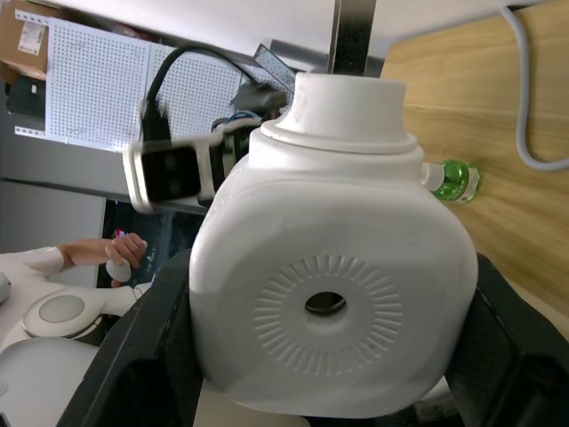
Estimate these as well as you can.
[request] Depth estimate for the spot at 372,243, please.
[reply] 0.063 m
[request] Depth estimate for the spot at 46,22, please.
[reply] 1.140 m
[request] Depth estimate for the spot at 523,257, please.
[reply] 0.317 m
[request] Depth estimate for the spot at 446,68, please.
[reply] 0.486 m
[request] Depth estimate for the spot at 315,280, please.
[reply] 0.067 m
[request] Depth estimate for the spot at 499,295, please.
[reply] 0.068 m
